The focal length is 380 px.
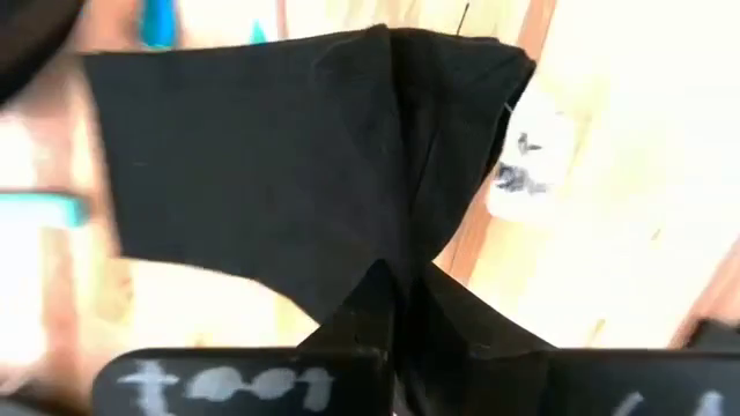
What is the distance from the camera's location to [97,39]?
198 millimetres

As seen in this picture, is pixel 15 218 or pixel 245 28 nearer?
pixel 245 28

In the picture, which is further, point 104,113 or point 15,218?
point 15,218

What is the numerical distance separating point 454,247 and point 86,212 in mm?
230

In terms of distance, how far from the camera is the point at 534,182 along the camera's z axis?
0.574ft

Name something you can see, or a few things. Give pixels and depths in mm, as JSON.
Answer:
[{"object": "white tag", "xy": [526, 162], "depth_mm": 173}]

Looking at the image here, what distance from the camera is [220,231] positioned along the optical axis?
21.1 centimetres

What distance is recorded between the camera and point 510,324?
6.8 centimetres

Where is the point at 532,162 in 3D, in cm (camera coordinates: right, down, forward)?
(7.4, -2.3, 17.2)

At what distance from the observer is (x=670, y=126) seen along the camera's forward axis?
0.517ft

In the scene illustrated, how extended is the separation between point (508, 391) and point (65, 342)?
0.346 metres

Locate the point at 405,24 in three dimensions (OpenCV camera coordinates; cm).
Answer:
(1.5, -8.4, 16.6)

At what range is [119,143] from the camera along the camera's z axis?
20.9 cm

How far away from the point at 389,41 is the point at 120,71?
0.145m

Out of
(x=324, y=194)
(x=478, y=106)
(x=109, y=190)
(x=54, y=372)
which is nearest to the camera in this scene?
(x=478, y=106)

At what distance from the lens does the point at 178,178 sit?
0.677 feet

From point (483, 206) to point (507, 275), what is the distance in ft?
0.129

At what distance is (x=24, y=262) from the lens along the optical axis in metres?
0.261
